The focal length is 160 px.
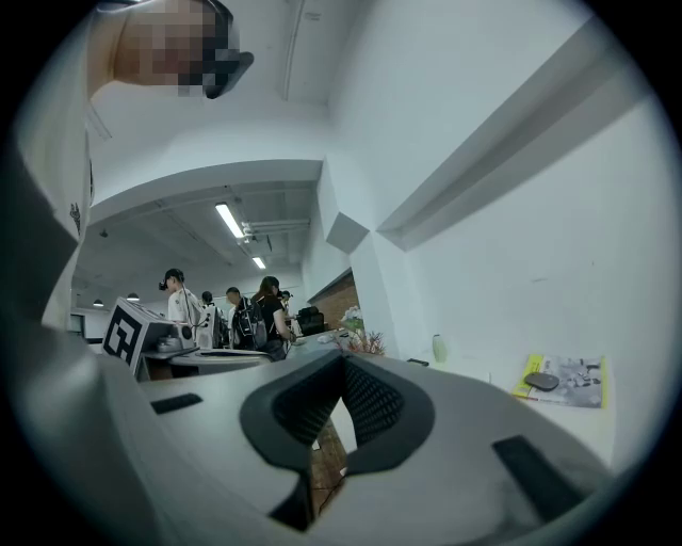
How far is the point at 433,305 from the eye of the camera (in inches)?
28.74

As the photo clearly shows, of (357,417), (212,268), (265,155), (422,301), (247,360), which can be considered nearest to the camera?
(357,417)

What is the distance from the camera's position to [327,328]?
3.19 metres

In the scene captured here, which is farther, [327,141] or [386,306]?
[327,141]

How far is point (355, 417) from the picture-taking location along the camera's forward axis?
0.07m

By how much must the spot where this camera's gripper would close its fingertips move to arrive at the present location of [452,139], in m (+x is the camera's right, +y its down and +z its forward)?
(0.341, -0.449, 0.236)

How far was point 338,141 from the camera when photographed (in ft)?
3.69

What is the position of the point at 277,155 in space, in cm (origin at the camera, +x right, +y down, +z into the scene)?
(-44.4, -81.0, 94.0)

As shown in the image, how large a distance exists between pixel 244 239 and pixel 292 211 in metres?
1.26

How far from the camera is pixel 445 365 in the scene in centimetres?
56.3

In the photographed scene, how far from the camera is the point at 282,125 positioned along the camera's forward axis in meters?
1.02

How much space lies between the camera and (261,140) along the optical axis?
93.3 cm

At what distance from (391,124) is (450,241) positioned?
0.59 meters

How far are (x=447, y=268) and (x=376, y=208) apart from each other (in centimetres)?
46.3

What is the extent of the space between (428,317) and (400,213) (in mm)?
548

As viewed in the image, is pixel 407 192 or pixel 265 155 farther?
pixel 265 155

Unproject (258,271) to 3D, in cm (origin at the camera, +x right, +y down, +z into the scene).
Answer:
(-280.7, 2.0, 510.3)

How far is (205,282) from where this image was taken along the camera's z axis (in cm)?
444.0

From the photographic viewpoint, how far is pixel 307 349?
4.670ft

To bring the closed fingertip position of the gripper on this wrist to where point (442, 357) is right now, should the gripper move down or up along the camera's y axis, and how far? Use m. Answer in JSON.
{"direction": "down", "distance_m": 0.341}

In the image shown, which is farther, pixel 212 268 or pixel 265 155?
pixel 212 268

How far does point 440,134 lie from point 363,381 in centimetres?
65.3

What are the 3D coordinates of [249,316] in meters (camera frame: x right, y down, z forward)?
(-0.762, 0.380, 1.213)

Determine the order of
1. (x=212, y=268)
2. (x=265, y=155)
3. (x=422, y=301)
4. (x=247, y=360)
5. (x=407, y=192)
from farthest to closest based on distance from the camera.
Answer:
(x=212, y=268) > (x=265, y=155) > (x=422, y=301) > (x=407, y=192) > (x=247, y=360)

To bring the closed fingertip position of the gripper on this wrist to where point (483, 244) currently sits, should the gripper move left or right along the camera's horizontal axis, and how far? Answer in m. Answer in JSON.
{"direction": "right", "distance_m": 0.517}

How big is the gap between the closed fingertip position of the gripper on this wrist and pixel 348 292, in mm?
1881

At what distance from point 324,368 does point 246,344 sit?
145.1cm
